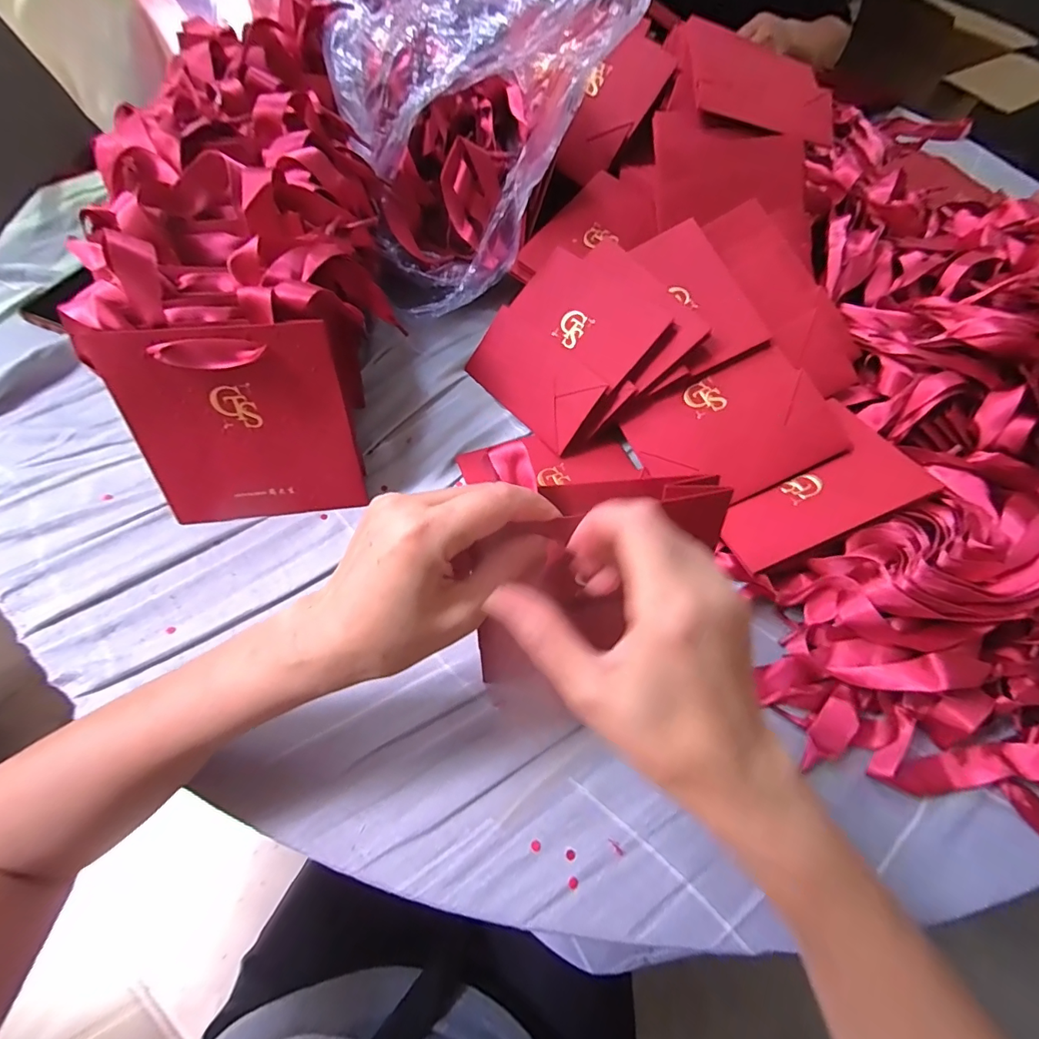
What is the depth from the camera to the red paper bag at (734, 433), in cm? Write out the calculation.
Edge pixels: (648, 473), (819, 391)
True size across the line of sight ≈ 15.1 cm
Size in the image = √((819 − 648)² + (473 − 391)²) = 190 px
Focal length ≈ 460 px
Distance from the camera = focal length × true size ÷ size in the image = 460 × 15.1 ÷ 190 = 36.6 cm
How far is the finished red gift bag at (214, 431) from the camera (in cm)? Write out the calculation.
Edge pixels: (63, 314), (365, 504)
True size across the line of sight ≈ 24.8 cm
Size in the image = √((365 − 63)² + (504 − 314)²) = 357 px
Distance from the camera = focal length × true size ÷ size in the image = 460 × 24.8 ÷ 357 = 32.0 cm
